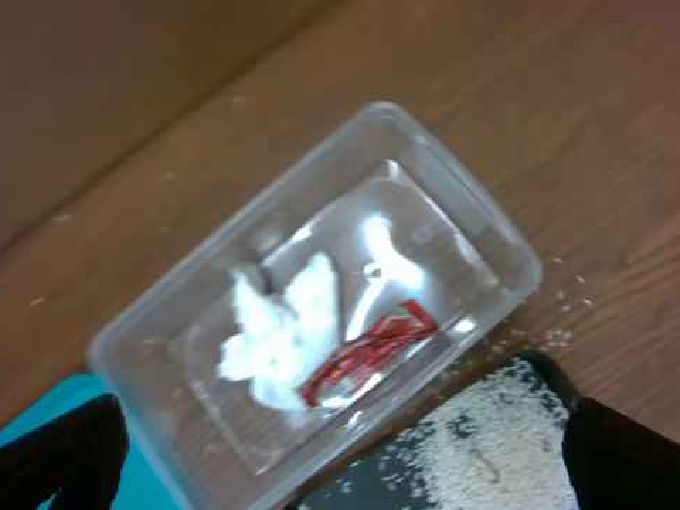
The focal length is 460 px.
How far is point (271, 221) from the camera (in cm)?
39.5
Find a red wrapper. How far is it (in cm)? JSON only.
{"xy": [401, 327], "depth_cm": 41.0}
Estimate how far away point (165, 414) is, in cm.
44.7
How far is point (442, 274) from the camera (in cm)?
42.5
